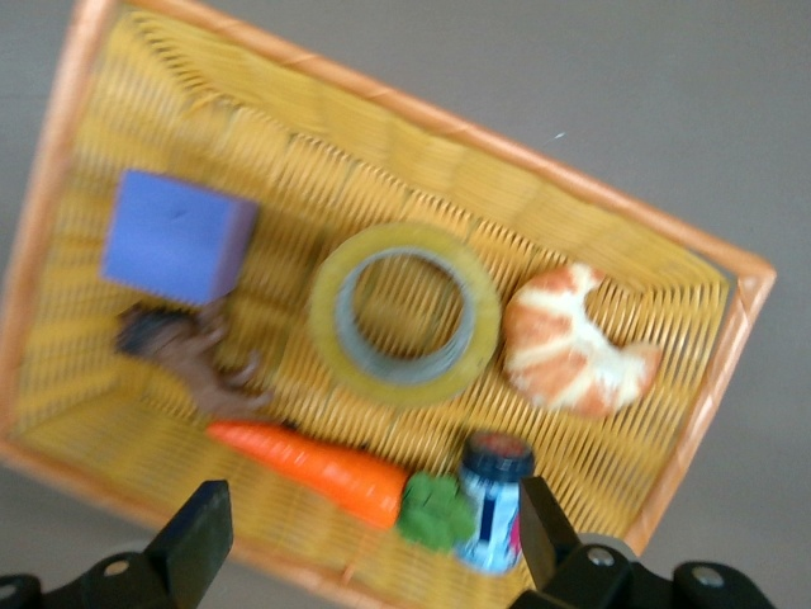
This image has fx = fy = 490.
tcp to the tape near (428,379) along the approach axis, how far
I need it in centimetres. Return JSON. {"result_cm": 13.0}
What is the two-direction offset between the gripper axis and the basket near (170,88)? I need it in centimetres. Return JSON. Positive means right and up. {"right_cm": -13.1, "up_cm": 17.5}
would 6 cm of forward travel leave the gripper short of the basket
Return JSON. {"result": true}
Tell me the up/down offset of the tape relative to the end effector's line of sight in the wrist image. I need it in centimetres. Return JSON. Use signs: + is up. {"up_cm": 0.1}
